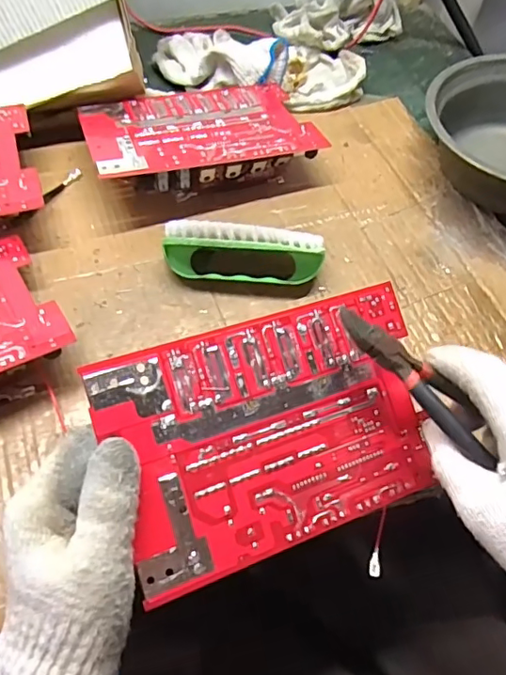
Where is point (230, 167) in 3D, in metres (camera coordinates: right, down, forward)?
(-0.019, -0.144, 0.448)

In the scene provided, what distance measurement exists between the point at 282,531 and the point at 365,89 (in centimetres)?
47.9

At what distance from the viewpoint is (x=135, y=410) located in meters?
0.28

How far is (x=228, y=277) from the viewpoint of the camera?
419 millimetres

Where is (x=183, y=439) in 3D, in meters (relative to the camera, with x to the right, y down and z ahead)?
(-0.038, 0.055, 0.287)

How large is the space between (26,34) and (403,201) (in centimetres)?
36.4

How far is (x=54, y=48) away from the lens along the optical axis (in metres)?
0.49

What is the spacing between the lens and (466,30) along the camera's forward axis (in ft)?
1.97

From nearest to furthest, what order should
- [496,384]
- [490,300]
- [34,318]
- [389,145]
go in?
[496,384], [34,318], [490,300], [389,145]

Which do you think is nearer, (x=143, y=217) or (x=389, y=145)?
(x=143, y=217)

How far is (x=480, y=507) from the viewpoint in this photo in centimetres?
25.4

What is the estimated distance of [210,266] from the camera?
41.8 cm

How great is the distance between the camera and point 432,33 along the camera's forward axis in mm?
629

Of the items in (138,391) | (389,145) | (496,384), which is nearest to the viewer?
(496,384)

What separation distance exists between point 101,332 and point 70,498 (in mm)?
161

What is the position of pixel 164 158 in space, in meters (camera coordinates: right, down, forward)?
(-0.072, -0.146, 0.429)

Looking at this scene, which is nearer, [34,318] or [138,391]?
[138,391]

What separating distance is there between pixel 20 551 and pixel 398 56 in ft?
2.01

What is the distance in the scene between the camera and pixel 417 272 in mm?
439

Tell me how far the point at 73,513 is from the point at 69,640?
55 millimetres

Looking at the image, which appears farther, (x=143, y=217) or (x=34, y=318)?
(x=143, y=217)

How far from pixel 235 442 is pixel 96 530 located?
0.09 metres

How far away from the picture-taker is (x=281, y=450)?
302 mm
